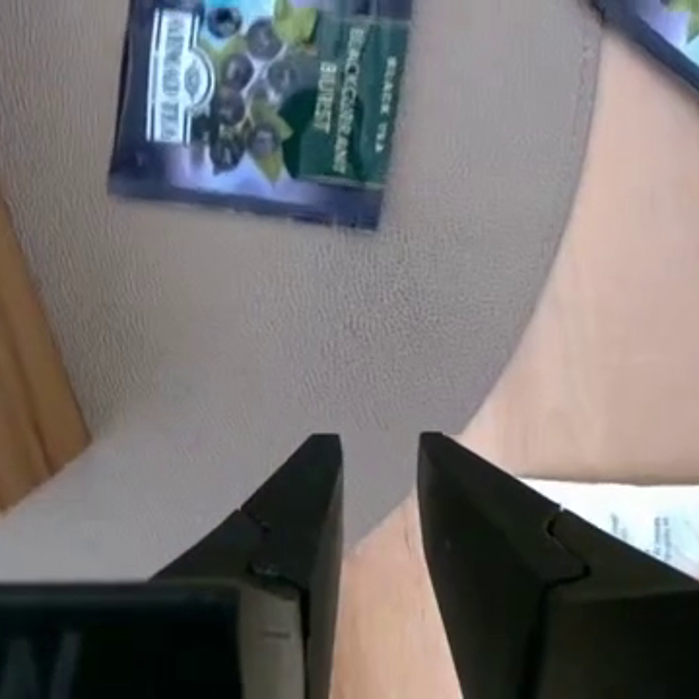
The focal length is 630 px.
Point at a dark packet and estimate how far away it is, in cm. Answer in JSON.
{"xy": [261, 78], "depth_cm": 16.3}
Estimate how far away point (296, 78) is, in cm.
16.3
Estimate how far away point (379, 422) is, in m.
0.183
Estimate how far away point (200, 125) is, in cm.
16.7
